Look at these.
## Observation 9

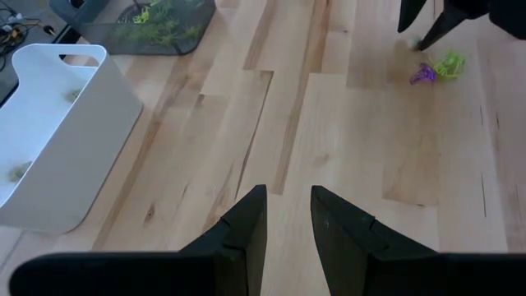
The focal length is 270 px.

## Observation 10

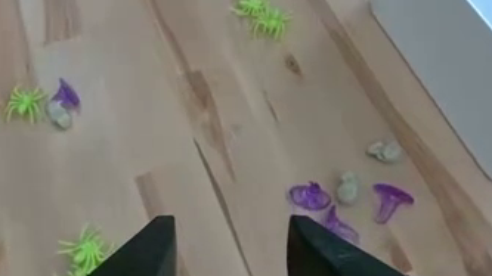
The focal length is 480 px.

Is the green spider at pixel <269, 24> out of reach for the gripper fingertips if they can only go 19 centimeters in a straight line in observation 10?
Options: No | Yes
Yes
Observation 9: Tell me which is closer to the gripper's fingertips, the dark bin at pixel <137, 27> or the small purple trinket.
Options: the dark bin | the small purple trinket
the small purple trinket
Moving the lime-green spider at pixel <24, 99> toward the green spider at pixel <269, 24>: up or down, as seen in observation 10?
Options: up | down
up
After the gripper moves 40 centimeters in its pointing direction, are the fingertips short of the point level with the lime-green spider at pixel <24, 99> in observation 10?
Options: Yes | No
No
